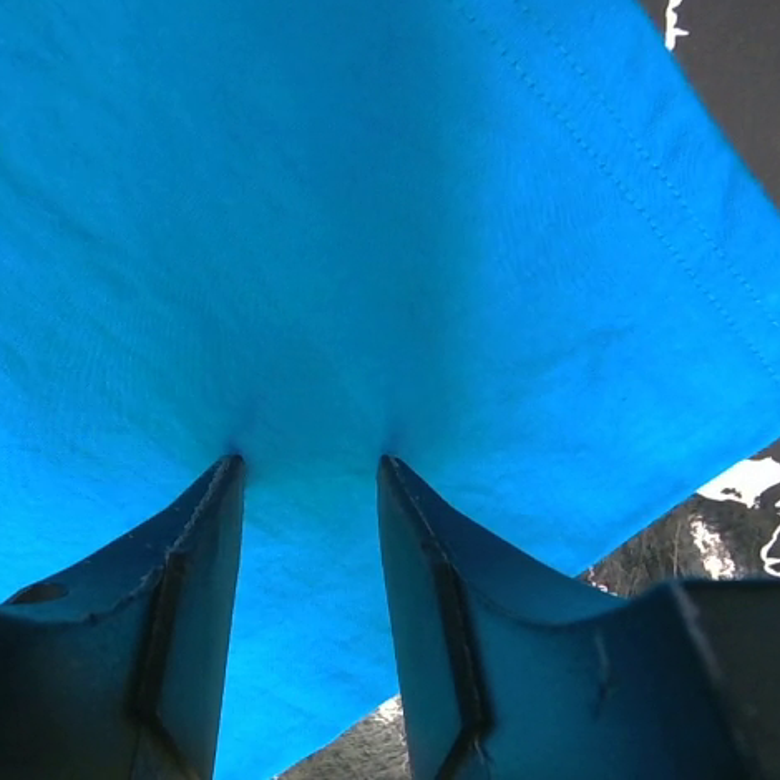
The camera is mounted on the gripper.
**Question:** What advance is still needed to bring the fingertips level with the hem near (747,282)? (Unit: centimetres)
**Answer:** 2.3cm

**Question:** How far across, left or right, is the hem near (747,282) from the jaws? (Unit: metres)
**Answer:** 0.094m to the right

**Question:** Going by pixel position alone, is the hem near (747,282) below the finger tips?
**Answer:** no

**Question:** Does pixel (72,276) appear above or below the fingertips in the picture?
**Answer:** above

